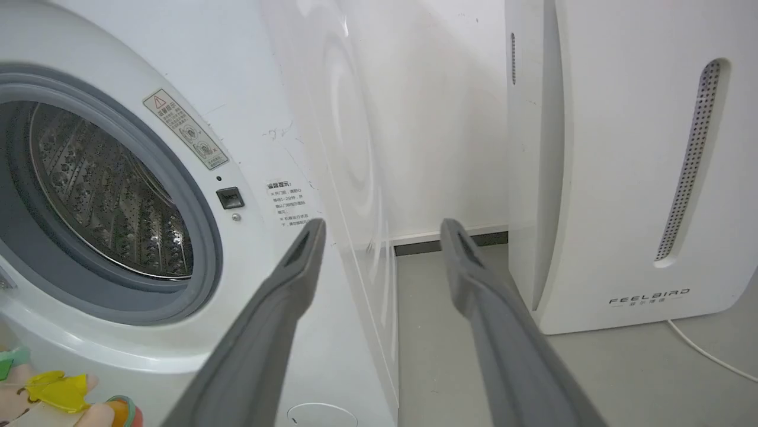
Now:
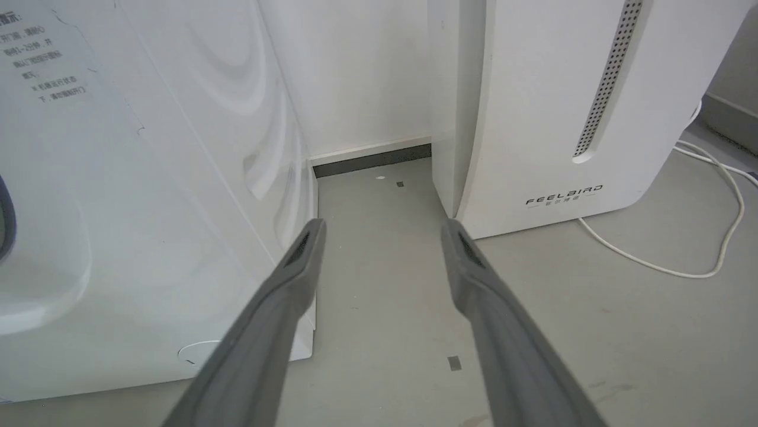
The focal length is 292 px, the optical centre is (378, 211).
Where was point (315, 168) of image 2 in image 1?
[396, 248]
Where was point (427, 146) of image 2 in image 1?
[505, 233]
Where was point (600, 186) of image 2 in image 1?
[687, 290]
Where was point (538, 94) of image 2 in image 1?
[615, 209]
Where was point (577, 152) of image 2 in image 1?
[658, 256]
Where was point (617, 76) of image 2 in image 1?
[691, 195]
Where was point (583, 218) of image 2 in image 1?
[672, 320]
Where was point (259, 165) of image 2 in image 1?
[371, 253]
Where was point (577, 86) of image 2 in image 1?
[653, 203]
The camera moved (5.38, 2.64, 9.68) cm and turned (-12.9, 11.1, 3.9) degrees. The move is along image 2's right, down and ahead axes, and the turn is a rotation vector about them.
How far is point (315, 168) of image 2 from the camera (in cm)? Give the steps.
In image 1: (396, 248)
Lens distortion: small
With the camera's turn undone = (396, 248) rotated by (12.9, -11.1, -3.9) degrees = (339, 182)
Parallax in x = 339 - 315 = 24 px
Pixels from centre = 339 - 378 = -39 px
Depth = (focal length * move right - pixels from centre * move ahead) / parallax = (292 * 5.38 - (-39) * 9.68) / 24 = (1570.96 - (-377.52)) / 24 = 1948.48 / 24 = 81.2 cm
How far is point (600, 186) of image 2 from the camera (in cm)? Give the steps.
In image 1: (687, 290)
Lens distortion: too large to triangulate
Depth by eye: about 51.9 cm
